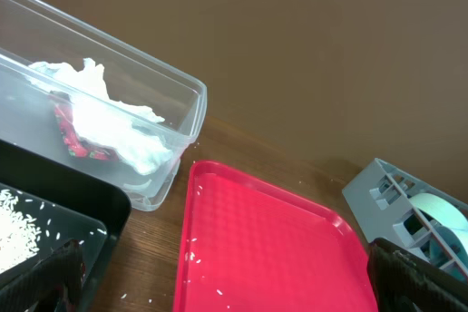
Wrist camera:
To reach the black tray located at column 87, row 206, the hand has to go left.
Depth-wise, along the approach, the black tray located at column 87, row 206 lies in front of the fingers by 15.7 cm.
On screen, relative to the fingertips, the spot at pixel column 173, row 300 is lower.
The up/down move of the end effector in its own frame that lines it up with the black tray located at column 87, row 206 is 10.0 cm down.
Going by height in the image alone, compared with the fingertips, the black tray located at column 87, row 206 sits higher.
